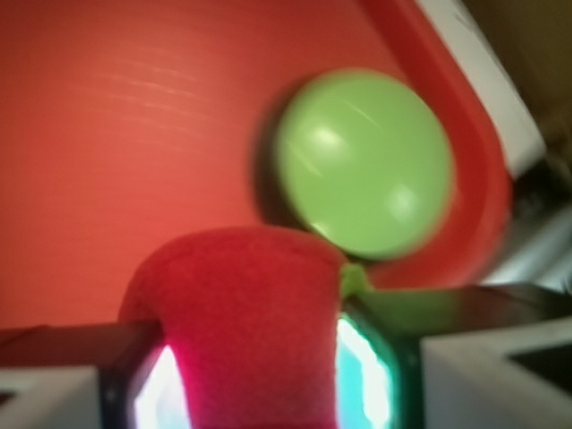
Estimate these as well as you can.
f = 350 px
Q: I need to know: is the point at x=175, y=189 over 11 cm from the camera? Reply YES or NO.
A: YES
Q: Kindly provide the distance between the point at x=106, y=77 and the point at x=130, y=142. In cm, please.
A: 3.2
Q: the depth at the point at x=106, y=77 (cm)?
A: 15.1
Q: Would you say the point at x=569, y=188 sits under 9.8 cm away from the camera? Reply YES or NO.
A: NO
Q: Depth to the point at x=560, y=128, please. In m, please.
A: 0.203
